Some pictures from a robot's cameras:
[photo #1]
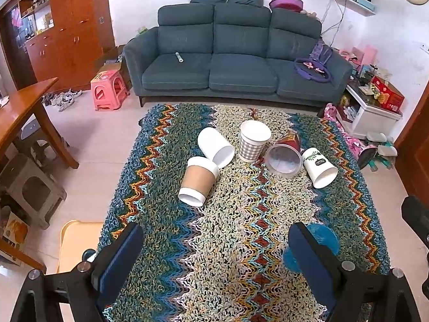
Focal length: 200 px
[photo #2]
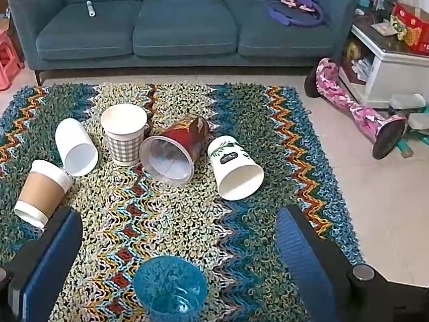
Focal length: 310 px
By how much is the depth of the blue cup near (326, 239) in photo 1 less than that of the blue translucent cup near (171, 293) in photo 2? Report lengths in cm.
6 cm.
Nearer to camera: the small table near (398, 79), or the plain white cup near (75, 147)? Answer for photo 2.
The plain white cup.
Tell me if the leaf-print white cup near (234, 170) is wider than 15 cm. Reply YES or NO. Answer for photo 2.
NO.
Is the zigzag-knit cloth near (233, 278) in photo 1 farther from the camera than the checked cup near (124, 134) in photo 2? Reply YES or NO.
NO.
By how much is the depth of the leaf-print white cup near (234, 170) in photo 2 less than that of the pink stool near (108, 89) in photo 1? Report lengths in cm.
116 cm.
